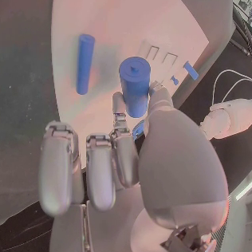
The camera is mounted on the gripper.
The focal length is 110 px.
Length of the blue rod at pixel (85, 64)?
2.0 inches

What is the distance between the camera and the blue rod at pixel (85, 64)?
3.3 inches

